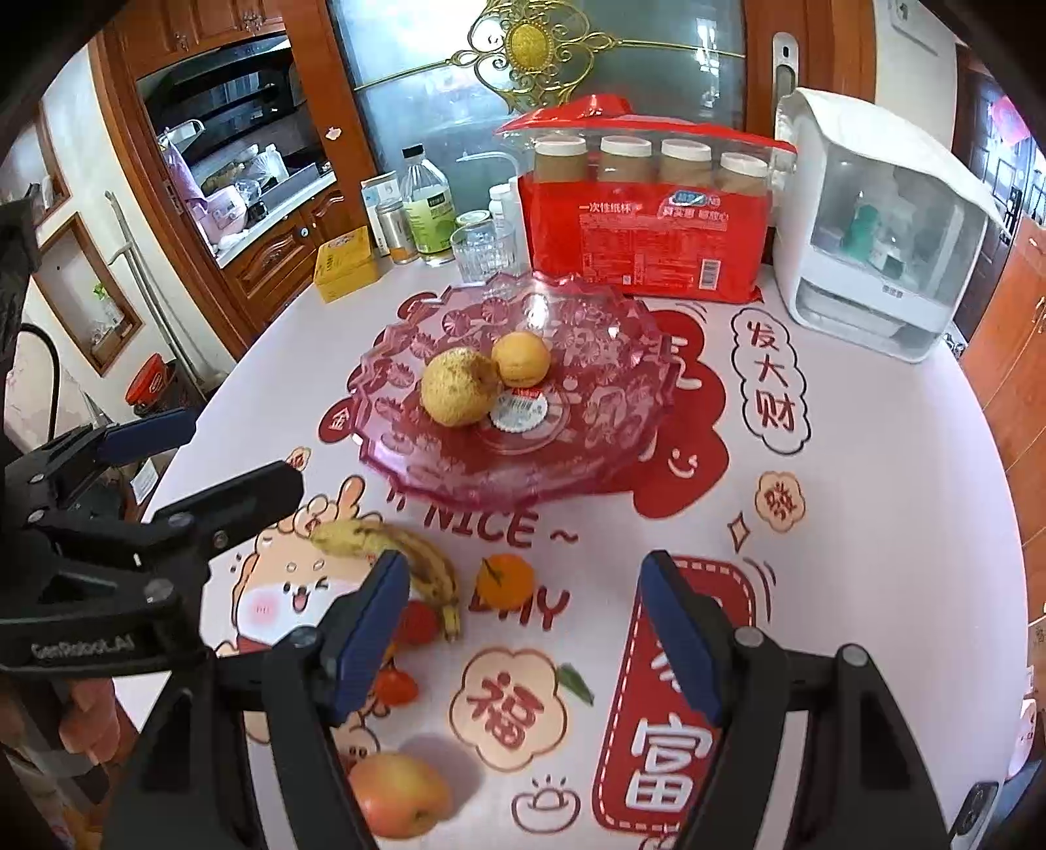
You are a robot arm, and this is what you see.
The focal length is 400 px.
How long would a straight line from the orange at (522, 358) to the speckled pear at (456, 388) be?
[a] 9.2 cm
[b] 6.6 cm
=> [b]
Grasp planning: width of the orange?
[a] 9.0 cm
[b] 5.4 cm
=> [b]
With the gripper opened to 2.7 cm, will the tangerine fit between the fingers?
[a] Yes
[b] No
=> [b]
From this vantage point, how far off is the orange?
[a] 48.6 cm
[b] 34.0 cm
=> [b]
